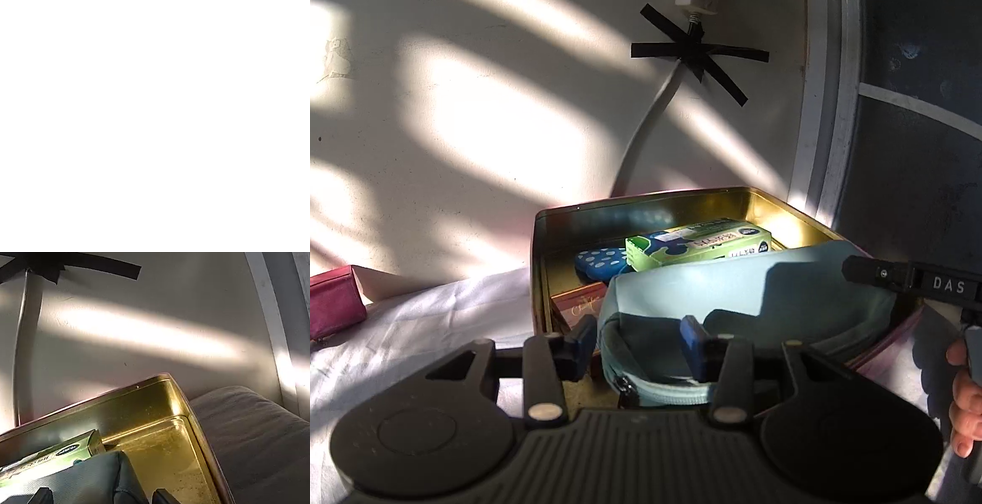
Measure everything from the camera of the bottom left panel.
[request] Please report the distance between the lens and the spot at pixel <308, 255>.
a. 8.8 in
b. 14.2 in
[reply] b.
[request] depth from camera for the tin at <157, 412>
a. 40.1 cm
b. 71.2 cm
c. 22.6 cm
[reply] a.
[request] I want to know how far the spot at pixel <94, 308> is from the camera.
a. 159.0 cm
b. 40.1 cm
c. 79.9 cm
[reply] b.
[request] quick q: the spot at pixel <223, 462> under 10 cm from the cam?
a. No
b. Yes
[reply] a.
